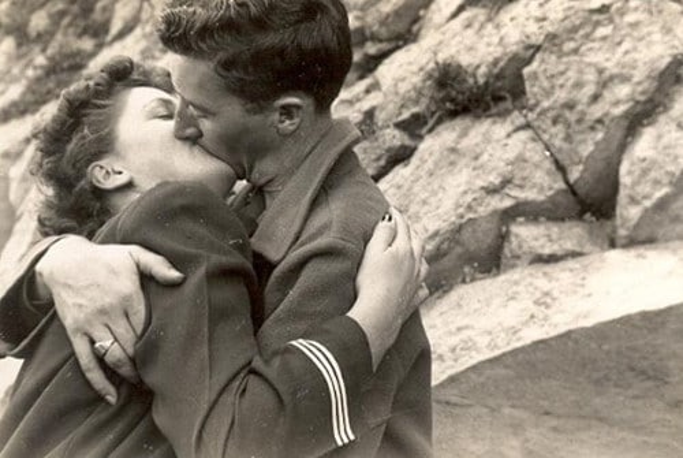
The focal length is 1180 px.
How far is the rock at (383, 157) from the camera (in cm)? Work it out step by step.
Opposite edges: (370, 176), (419, 139)
Physical size ≈ 21.2 cm
Apparent size = sqrt((419 - 370)^2 + (176 - 139)^2) = 61 px
Distance from the camera = focal length * physical size / apparent size = 1180 * 21.2 / 61 = 410.1 cm
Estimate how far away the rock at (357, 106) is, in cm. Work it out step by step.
Opposite edges: (369, 75), (369, 136)
Physical size ≈ 22.3 cm
Apparent size = 136 - 75 = 61 px
Distance from the camera = focal length * physical size / apparent size = 1180 * 22.3 / 61 = 431.4 cm
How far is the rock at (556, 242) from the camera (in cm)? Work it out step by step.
Opposite edges: (502, 248), (613, 228)
Physical size ≈ 34.7 cm
Apparent size = sqrt((613 - 502)^2 + (248 - 228)^2) = 113 px
Distance from the camera = focal length * physical size / apparent size = 1180 * 34.7 / 113 = 362.4 cm
